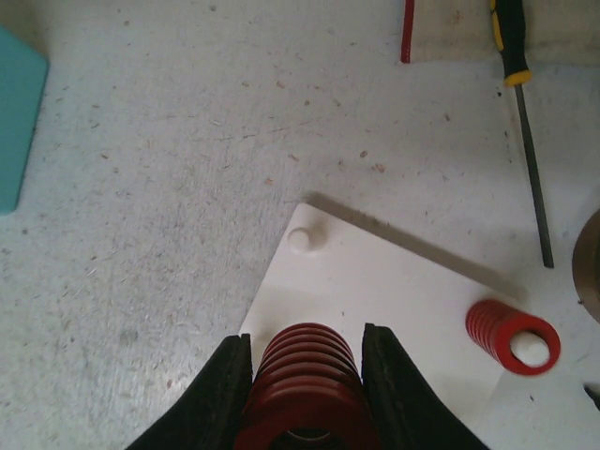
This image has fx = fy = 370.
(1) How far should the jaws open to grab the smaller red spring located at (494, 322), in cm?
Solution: Approximately 3 centimetres.
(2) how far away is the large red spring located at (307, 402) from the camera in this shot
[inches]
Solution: The large red spring located at (307, 402) sits about 3 inches away.
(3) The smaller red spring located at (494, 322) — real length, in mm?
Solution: That's around 54 millimetres.
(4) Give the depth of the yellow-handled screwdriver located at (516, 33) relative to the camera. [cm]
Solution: It's about 21 centimetres away.
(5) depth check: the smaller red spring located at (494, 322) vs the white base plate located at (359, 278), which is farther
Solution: I think the white base plate.
